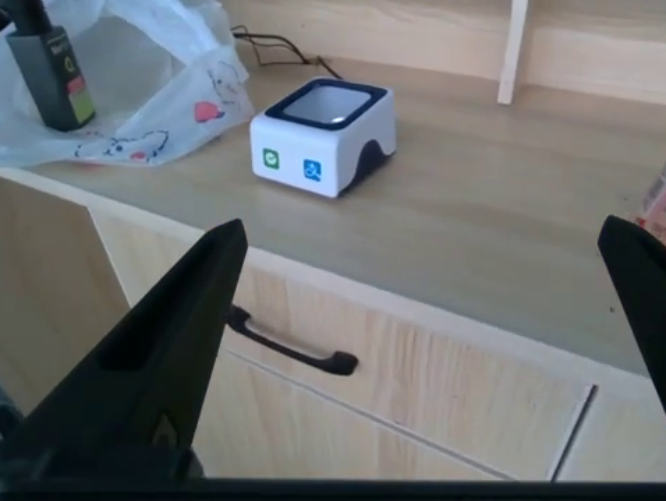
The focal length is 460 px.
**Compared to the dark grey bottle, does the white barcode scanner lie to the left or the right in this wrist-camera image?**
Right.

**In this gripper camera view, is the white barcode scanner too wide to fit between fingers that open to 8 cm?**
Yep.

